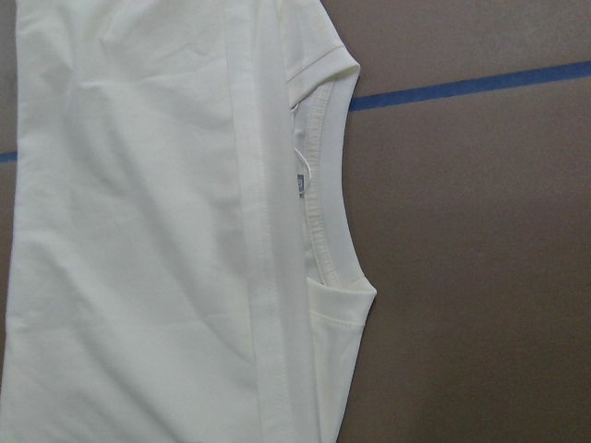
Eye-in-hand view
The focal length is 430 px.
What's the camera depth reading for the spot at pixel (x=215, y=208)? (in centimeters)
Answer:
33.2
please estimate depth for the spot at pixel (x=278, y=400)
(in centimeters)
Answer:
28.4
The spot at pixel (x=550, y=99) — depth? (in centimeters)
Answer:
26.8
